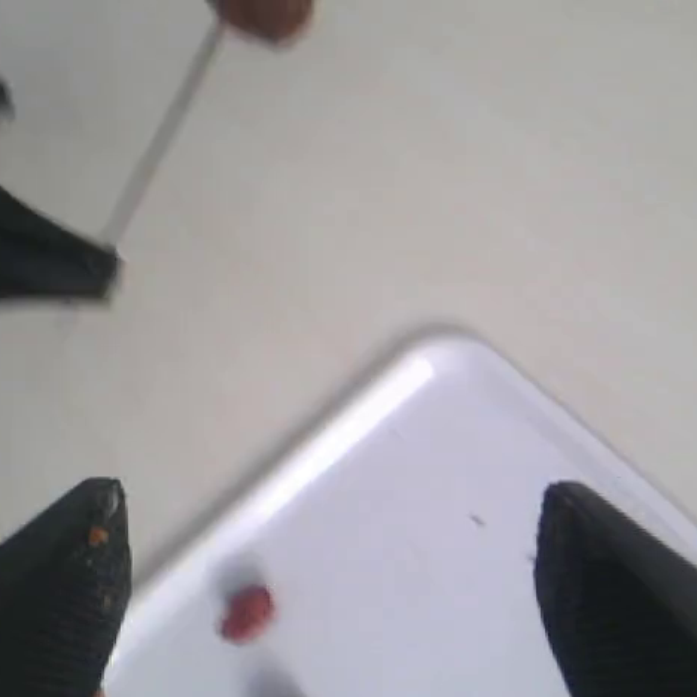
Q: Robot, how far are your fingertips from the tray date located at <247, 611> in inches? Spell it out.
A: nine inches
